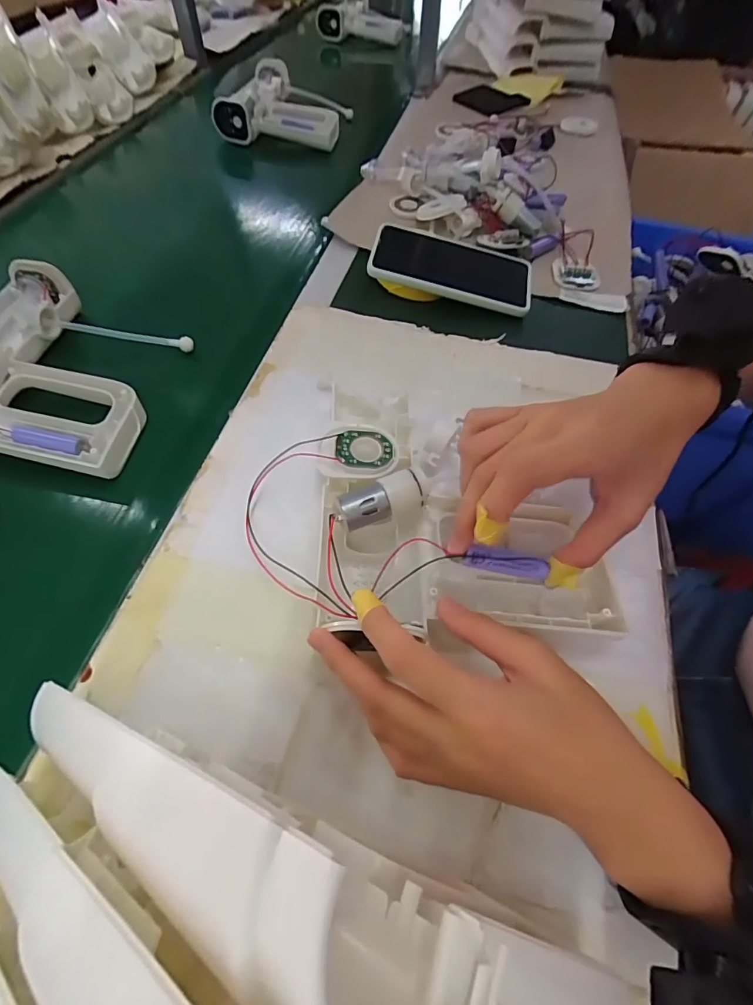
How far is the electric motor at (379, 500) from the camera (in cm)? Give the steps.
Edge pixels: (337, 518), (421, 486)
Physical size ~ 5.5 cm
Apparent size = sqrt((421 - 337)**2 + (518 - 486)**2) = 90 px
Focal length ~ 440 px
Depth = focal length * physical size / apparent size = 440 * 5.5 / 90 = 26.9 cm
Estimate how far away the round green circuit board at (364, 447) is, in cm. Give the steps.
Edge pixels: (334, 447), (394, 451)
Physical size ~ 4.1 cm
Apparent size = sqrt((394 - 334)**2 + (451 - 447)**2) = 60 px
Depth = focal length * physical size / apparent size = 440 * 4.1 / 60 = 30.1 cm
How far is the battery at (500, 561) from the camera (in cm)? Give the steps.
Edge pixels: (465, 553), (549, 572)
Physical size ~ 4.8 cm
Apparent size = sqrt((549 - 465)**2 + (572 - 553)**2) = 86 px
Depth = focal length * physical size / apparent size = 440 * 4.8 / 86 = 24.6 cm
